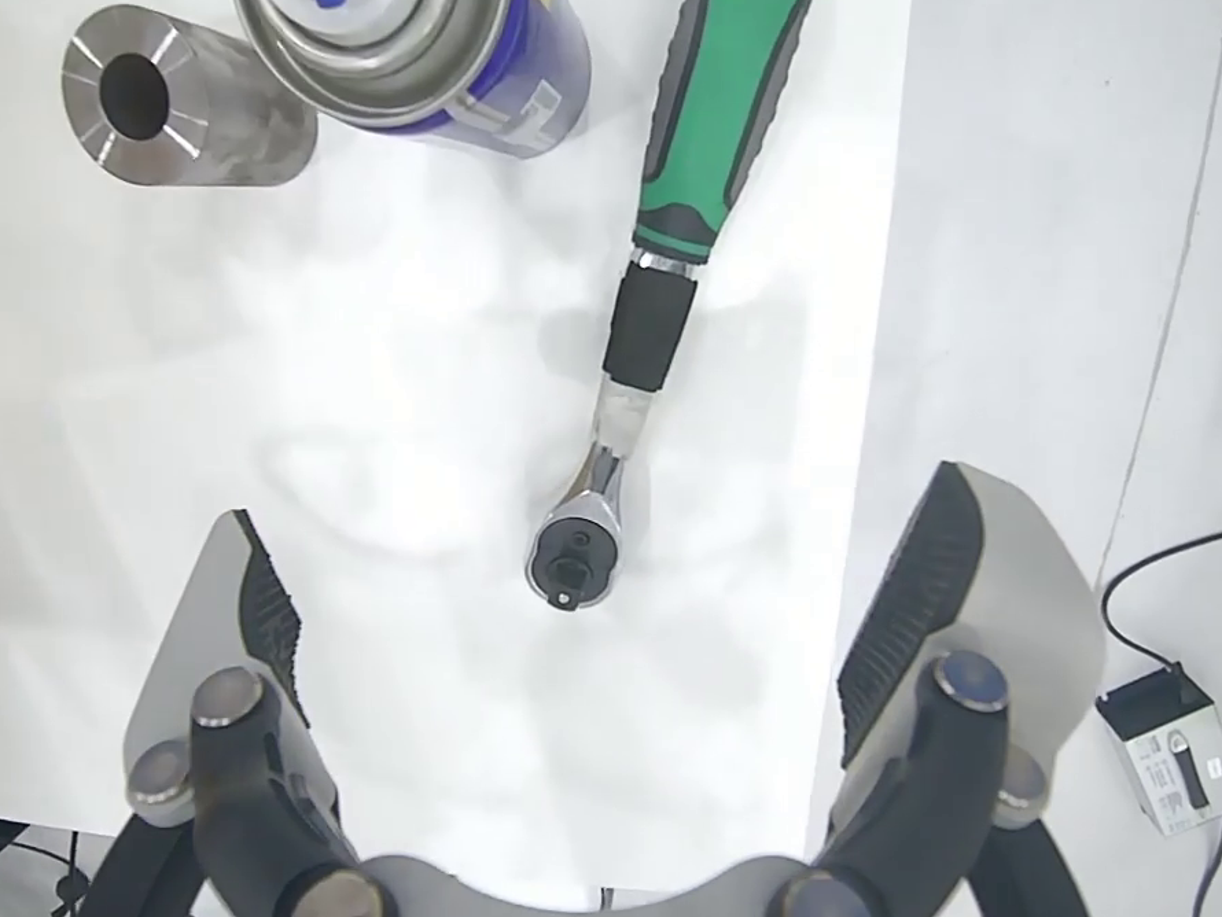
Operator: Starting at the middle of the photo, does the path to the metal cylinder at (168, 103) head away from or towards the right border?
Robot: Away from
Operator: Which way must the camera pan, right or left, for the metal cylinder at (168, 103) to leave the frame without ever passing the middle?
Robot: Right
